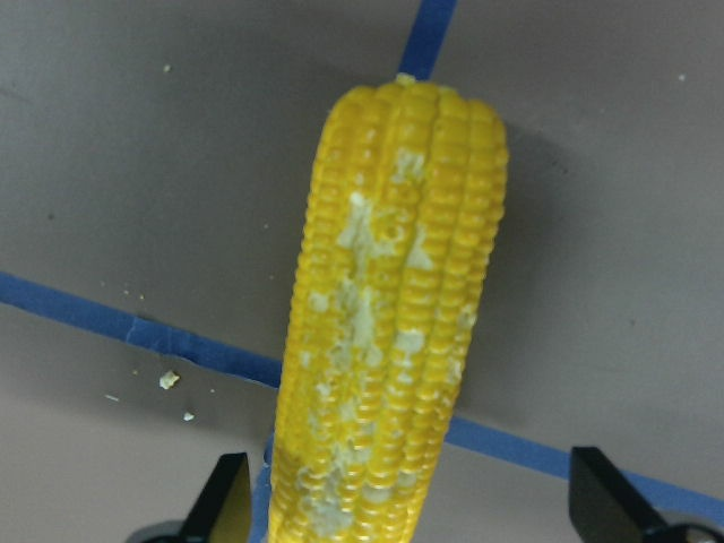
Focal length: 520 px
> Need depth of the point at x=365, y=517 from the camera. Answer in cm. Roughly is fine. Answer in JSON.
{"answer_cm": 14}
> I'd like the distance from the camera to the point at x=181, y=130. Answer in cm. Roughly is fine. Answer in JSON.
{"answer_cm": 16}
> Estimate how far the point at x=229, y=95 lies from the point at x=365, y=517 in the physical scene. Answer in cm. Roughly is fine. Answer in JSON.
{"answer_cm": 13}
> How far away from the viewer does the point at x=229, y=95 sit in cm? Roughly is fine. Answer in JSON.
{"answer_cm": 16}
> Is the point at x=561, y=322 or the point at x=420, y=117 the nearer one? Answer in JSON.
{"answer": "point at x=420, y=117"}
> What's the range from the camera to the point at x=527, y=66 in cm? Roughly is fine. Answer in JSON.
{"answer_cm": 16}
> Next, the distance between the point at x=524, y=221 and the point at x=181, y=130. Answer in cm. Roughly is fine. Answer in JSON.
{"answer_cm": 11}
> is the point at x=524, y=221 closer than 9cm to the camera
Answer in JSON.
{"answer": false}
